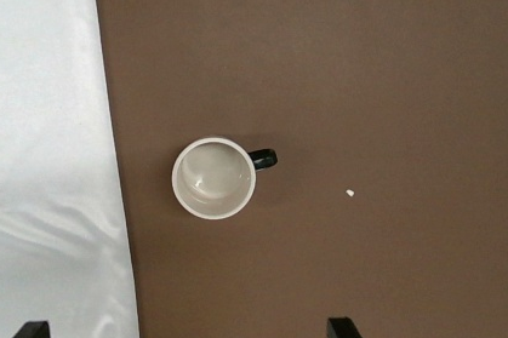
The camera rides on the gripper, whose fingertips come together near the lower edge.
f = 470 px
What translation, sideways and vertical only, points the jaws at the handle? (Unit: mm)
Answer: 69 right, 7 up
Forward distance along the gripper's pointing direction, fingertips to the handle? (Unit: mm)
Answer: 422
